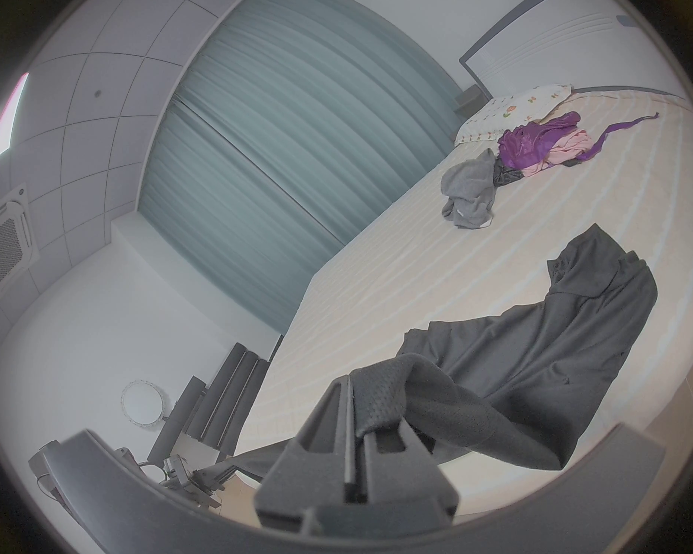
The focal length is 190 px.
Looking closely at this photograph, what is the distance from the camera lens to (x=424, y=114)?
3.913 ft

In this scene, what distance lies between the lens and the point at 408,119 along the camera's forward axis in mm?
1213

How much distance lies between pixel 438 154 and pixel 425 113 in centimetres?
35.6

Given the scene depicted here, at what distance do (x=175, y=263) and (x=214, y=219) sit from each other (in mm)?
910

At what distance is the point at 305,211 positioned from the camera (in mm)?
1698

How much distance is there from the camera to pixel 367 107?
119.7 centimetres

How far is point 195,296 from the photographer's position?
2.013 m

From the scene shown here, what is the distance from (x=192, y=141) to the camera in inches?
54.10

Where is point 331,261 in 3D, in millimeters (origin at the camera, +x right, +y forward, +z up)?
(-117, 1511, 123)

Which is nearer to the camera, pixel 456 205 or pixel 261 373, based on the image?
pixel 456 205

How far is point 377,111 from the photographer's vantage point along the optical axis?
1.209 metres

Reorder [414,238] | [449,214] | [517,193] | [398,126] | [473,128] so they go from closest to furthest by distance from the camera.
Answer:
[517,193], [449,214], [414,238], [473,128], [398,126]

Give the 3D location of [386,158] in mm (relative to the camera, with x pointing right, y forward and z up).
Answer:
(316, 1395, 956)

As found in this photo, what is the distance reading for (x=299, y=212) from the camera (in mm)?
1708

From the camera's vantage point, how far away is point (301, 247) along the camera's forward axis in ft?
6.204

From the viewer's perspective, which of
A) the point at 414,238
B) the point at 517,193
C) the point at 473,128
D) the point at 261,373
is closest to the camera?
the point at 517,193

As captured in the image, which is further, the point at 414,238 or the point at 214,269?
the point at 214,269

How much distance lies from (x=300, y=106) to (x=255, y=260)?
1565mm

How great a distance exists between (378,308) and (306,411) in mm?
354

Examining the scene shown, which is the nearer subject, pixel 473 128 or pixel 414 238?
pixel 414 238

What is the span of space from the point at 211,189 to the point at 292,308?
5.369ft

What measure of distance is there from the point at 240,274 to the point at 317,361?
198.0cm

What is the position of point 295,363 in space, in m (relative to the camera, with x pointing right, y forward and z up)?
(-0.206, 0.723, -0.346)
